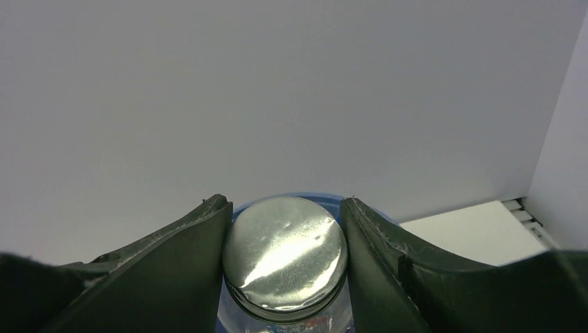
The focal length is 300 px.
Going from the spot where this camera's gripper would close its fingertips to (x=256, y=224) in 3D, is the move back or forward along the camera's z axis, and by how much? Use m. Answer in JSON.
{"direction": "back", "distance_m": 0.025}

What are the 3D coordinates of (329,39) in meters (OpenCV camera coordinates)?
(0.049, -0.162, 0.386)

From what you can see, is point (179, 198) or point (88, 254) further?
point (88, 254)

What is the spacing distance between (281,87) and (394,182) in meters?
0.271

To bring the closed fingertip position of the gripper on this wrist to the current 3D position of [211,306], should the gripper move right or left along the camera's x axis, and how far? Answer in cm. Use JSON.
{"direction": "left", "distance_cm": 2.6}

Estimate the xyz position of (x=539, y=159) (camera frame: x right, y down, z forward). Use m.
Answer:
(0.444, -0.012, 0.534)

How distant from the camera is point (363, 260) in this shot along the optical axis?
0.100 meters

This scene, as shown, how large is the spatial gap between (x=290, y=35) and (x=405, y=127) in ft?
0.754

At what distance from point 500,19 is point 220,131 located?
0.408 meters

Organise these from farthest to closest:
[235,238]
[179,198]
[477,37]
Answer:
1. [179,198]
2. [477,37]
3. [235,238]

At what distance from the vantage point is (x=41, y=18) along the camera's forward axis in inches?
13.56

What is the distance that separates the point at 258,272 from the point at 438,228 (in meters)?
0.547

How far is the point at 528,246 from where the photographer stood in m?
0.497

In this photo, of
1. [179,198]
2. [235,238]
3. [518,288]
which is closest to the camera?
[518,288]

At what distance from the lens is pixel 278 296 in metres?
0.105

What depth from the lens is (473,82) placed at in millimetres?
437

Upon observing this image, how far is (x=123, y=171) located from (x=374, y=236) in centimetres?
48.3

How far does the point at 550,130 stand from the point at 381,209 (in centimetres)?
30.6

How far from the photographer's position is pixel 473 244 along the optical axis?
1.722 ft

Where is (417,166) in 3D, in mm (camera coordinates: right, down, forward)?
(219, 1, 523)

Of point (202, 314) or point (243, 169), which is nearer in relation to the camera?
point (202, 314)

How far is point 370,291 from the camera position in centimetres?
9.4

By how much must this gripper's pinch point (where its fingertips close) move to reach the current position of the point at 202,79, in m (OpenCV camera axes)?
(-0.116, -0.134, 0.253)

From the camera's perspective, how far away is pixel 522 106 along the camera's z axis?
468 mm

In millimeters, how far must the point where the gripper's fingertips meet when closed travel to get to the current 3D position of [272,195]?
386

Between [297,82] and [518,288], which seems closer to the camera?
[518,288]

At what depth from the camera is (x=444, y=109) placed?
1.513 ft
